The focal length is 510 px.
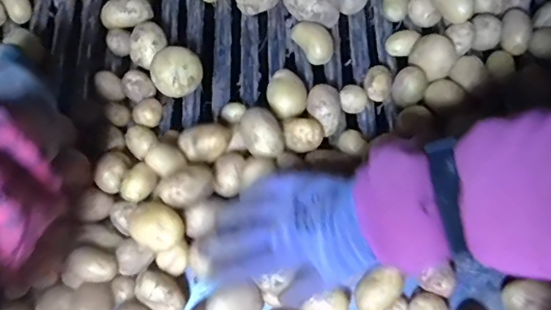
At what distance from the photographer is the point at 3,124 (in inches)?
13.26

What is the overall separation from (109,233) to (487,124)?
336mm

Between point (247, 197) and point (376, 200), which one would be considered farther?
point (247, 197)

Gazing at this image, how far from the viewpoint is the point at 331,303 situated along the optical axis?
1.433 feet

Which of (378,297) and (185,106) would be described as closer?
(378,297)

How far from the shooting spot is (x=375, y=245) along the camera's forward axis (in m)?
0.350

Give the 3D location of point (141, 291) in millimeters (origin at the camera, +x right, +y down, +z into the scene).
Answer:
(-116, 119, 440)

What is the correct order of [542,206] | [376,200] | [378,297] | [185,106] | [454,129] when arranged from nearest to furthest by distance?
[542,206] → [376,200] → [378,297] → [454,129] → [185,106]

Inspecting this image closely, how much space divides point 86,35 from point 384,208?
43.8 cm

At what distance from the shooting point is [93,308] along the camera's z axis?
1.432 ft

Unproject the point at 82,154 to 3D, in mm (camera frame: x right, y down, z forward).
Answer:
(-183, -1, 482)

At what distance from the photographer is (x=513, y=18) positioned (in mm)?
526

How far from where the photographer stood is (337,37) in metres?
0.576

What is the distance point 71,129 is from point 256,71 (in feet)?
0.657

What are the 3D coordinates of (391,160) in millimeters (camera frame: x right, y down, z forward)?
(79, 4, 347)

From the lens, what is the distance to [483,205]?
12.31 inches

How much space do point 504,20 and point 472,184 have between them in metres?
0.290

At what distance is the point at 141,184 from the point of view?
469 mm

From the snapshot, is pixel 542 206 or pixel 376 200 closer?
pixel 542 206

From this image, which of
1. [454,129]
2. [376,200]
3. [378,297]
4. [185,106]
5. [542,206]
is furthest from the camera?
[185,106]

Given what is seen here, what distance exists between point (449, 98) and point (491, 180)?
8.34 inches

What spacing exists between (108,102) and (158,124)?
65 millimetres

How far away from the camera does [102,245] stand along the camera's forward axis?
18.14 inches
